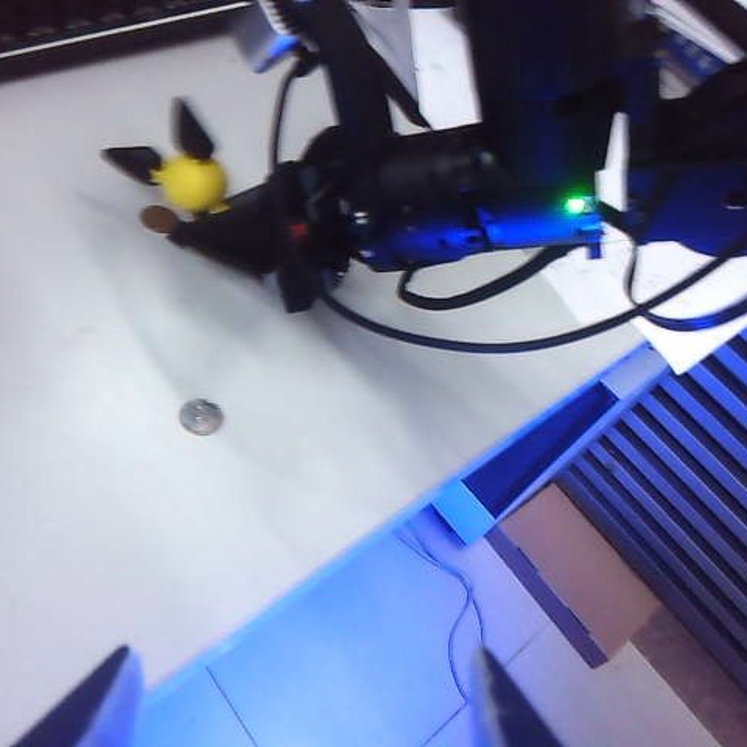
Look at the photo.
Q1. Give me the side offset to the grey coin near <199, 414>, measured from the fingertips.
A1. About 6.9 cm to the left.

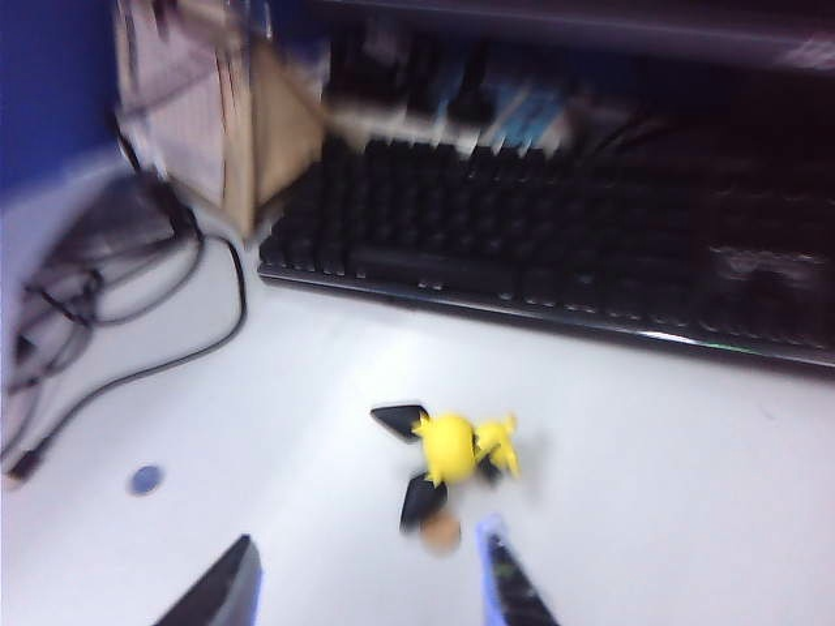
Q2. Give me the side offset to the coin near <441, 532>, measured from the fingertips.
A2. About 1.4 cm to the right.

